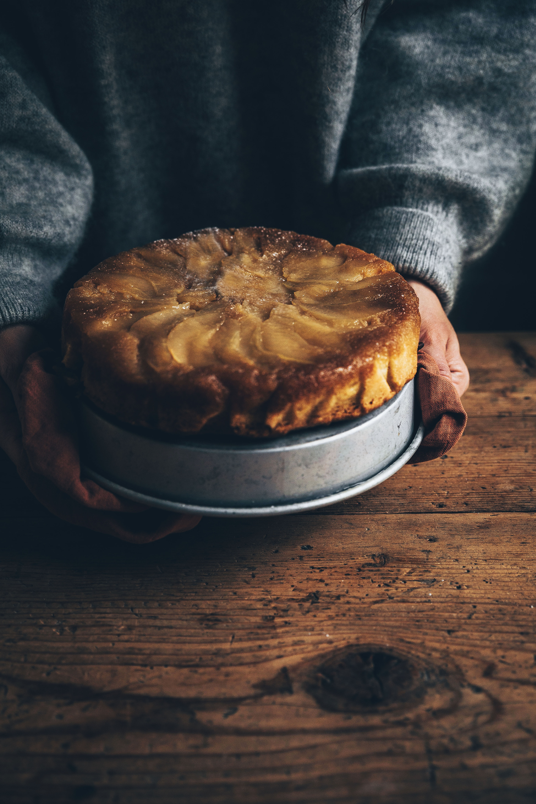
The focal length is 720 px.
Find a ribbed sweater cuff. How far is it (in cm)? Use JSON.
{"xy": [414, 245], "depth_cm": 57.3}
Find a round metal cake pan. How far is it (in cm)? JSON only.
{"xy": [250, 462], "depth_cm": 40.7}
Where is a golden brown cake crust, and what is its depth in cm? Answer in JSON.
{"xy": [241, 334], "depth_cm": 44.3}
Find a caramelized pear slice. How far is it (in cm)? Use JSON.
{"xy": [353, 302], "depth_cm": 47.2}
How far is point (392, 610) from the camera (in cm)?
41.4
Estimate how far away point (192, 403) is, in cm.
40.5
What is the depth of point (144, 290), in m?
0.497
